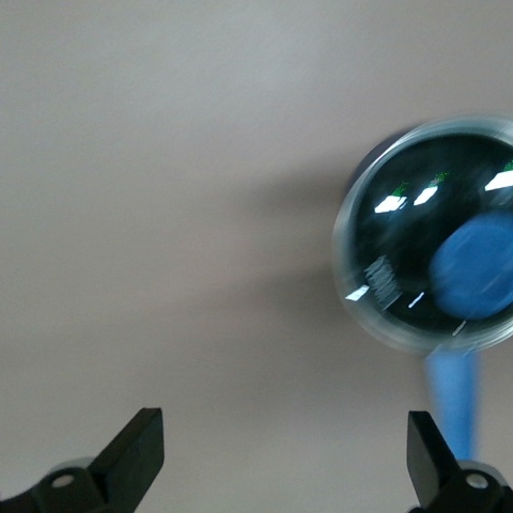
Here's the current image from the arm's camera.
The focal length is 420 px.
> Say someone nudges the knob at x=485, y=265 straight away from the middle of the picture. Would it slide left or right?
right
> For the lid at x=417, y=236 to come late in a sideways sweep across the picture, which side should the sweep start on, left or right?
left
